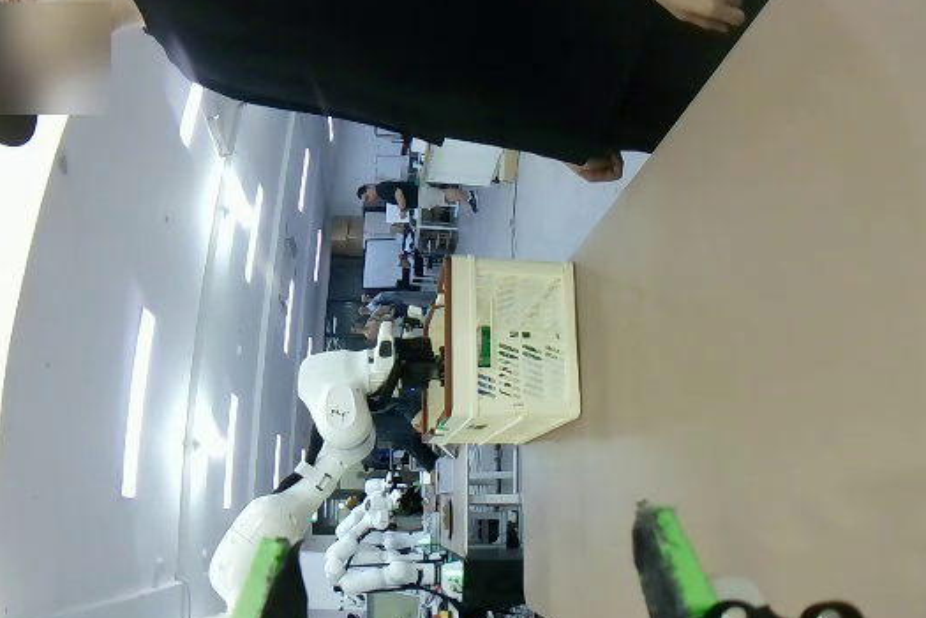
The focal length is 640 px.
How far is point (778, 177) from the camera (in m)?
0.431
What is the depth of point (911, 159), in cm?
28.7
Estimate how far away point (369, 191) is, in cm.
468.8
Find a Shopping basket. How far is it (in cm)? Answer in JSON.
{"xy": [521, 355], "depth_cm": 85.1}
